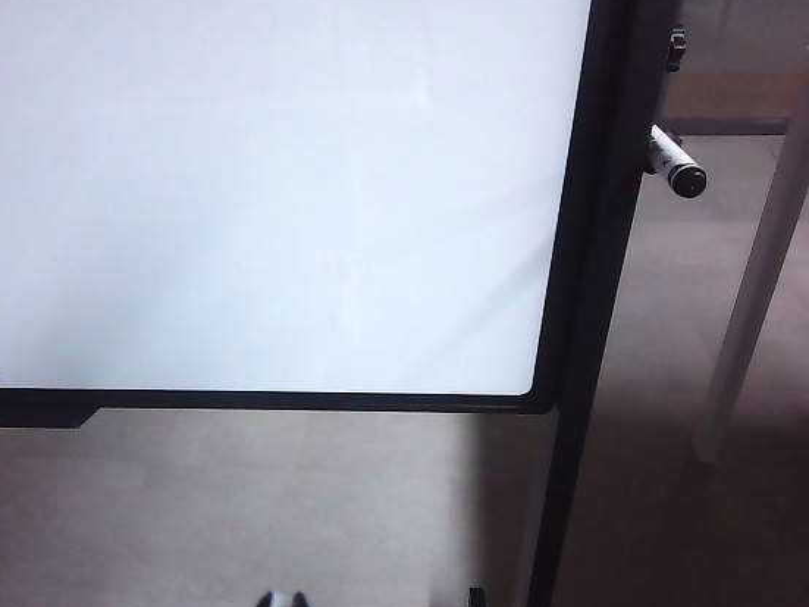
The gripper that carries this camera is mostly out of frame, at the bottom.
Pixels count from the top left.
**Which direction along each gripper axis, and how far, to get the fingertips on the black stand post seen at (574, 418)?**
0.156 m right / 0.197 m down / 0.298 m forward

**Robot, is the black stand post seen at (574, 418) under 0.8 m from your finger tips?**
Yes

